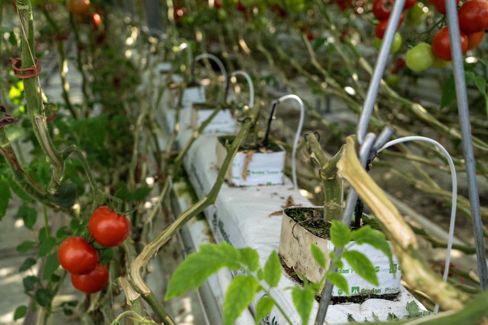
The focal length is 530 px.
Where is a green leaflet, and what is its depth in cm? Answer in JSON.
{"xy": [202, 267], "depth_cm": 46.3}
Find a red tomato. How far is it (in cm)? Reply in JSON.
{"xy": [108, 227], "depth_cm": 71.6}
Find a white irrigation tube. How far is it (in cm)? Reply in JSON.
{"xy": [453, 193], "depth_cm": 58.5}
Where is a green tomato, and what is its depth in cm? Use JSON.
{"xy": [419, 57], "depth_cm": 81.1}
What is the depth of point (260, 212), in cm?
92.8
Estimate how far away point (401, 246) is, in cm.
45.1
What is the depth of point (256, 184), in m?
1.049
